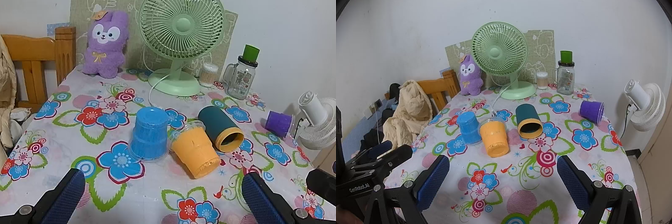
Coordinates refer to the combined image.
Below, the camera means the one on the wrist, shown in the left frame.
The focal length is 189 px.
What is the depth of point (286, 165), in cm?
37.6
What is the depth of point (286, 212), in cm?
6.4
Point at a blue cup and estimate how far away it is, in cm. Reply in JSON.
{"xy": [150, 136], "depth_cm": 30.3}
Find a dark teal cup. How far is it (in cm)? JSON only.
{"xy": [220, 129], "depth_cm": 36.9}
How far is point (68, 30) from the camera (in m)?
0.529
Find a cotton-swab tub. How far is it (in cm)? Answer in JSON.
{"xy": [208, 74], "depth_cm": 63.7}
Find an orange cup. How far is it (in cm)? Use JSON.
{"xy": [196, 150], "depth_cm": 29.9}
